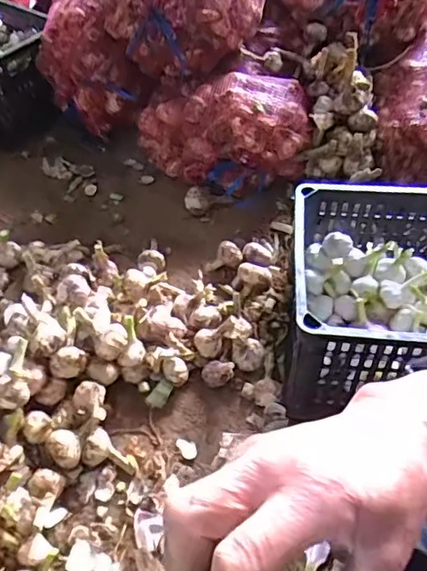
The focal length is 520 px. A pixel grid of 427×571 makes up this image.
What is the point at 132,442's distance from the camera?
0.815m

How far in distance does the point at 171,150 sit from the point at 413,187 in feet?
1.655

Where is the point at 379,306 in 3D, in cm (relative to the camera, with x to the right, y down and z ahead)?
(26.5, 3.2, 84.8)

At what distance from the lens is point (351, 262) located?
2.862 feet

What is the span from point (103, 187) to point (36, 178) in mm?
149

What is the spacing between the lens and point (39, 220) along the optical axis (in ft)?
3.614

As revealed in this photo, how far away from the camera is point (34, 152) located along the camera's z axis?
1192 mm

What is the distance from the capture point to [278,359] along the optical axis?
88.3 cm

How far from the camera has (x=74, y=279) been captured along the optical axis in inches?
34.86

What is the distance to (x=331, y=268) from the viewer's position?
88.2 centimetres

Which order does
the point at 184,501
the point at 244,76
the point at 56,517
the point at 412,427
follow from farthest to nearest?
the point at 244,76 → the point at 56,517 → the point at 412,427 → the point at 184,501

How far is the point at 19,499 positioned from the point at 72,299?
305 mm

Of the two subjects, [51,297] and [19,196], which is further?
[19,196]

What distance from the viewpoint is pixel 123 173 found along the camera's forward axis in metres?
1.178

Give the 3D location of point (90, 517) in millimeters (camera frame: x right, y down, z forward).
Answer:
(-175, 328, 753)

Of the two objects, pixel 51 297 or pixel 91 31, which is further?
pixel 91 31

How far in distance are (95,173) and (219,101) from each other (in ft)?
1.158

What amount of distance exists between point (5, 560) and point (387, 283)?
676 millimetres

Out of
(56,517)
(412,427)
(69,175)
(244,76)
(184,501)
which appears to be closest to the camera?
(184,501)

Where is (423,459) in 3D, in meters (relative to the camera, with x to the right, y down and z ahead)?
(0.103, 0.085, 0.265)

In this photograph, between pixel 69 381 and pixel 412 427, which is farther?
pixel 69 381

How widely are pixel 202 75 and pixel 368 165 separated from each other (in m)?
0.401

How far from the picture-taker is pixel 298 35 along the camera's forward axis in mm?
1157
